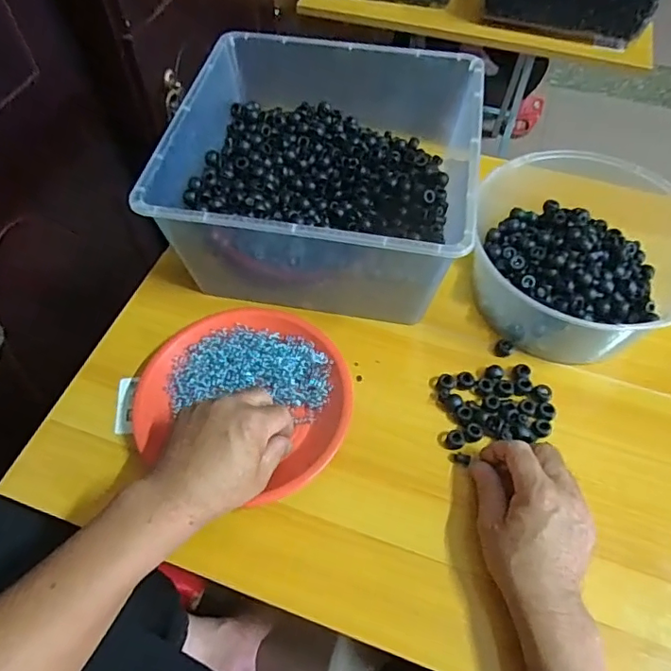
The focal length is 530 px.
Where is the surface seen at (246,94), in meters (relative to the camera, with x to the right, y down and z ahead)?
(-0.111, -0.301, 0.659)

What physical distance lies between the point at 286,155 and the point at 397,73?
15.9 centimetres

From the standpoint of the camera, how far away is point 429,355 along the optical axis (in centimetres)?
54.7

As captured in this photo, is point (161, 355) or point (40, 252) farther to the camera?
point (40, 252)

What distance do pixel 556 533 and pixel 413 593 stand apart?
0.13 metres

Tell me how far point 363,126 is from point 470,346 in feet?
1.04

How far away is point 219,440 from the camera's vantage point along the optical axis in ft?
1.28

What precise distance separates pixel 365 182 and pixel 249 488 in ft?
1.24

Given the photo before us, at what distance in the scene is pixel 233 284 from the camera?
0.55m

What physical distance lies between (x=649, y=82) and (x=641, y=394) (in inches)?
66.71

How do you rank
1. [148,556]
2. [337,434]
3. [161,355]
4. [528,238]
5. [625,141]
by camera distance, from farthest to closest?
[625,141]
[528,238]
[161,355]
[337,434]
[148,556]

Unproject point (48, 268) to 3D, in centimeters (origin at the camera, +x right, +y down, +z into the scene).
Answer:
(-36.7, -8.5, 67.6)

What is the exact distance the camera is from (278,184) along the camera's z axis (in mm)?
610

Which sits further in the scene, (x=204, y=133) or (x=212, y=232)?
(x=204, y=133)

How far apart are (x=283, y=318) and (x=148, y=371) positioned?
14.0cm

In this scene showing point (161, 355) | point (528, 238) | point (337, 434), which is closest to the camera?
point (337, 434)

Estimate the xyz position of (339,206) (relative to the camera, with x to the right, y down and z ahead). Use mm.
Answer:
(5, -148, 608)

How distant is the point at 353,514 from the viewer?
0.47 m

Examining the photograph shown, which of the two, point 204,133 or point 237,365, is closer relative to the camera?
point 237,365

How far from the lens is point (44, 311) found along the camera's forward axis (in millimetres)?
695

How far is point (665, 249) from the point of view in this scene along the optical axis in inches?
22.02

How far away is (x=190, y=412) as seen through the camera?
419 millimetres

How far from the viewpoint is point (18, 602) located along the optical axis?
323mm
